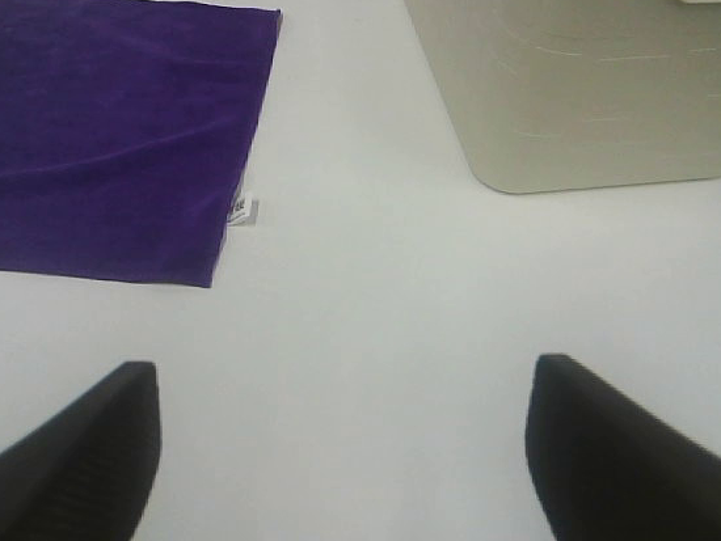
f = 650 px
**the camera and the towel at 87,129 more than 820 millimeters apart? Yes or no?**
no

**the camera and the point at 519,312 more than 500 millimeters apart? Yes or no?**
no

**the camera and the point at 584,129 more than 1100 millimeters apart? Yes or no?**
no

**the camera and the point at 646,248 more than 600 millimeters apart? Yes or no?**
no

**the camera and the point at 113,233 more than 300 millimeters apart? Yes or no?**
yes

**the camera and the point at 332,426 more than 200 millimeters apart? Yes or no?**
yes

